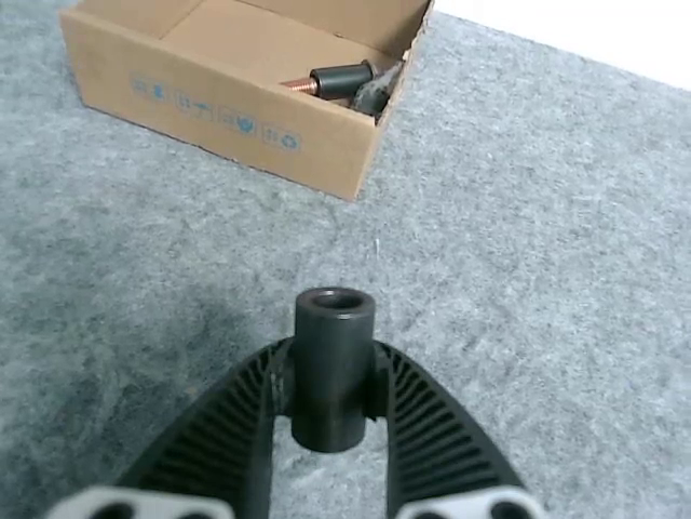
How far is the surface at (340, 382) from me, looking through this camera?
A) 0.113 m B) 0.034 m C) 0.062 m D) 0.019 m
A
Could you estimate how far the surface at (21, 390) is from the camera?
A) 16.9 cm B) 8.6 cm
A
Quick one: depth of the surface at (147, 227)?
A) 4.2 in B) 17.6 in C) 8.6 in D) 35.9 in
C
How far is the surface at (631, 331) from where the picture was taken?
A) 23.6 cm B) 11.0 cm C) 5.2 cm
A
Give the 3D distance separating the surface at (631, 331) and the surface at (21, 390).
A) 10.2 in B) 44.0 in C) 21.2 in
A
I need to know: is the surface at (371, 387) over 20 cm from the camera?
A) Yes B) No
B
